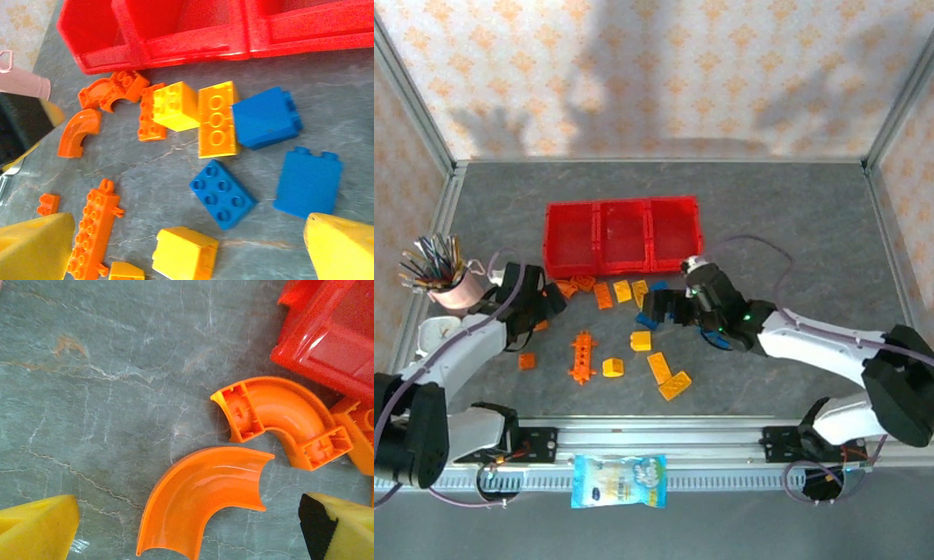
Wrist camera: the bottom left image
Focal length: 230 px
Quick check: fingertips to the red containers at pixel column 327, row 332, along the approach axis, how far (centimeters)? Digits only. 5.0
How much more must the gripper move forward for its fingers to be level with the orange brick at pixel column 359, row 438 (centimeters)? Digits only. 4.7
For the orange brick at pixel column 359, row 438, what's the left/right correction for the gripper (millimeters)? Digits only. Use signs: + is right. 100
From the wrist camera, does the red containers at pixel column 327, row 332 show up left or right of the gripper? right
